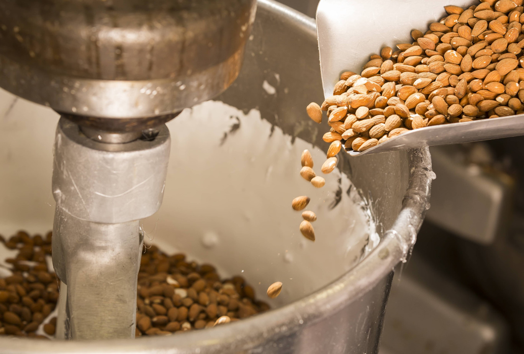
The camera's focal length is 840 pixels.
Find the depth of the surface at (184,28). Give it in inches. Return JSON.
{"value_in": 28.5}
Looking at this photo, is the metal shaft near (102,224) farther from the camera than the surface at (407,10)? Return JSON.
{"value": false}
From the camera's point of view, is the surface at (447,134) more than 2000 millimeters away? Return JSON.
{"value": false}
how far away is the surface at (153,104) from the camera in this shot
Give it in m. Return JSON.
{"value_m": 0.751}
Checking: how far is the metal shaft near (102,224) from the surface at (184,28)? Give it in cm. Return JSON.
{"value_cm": 25.3}
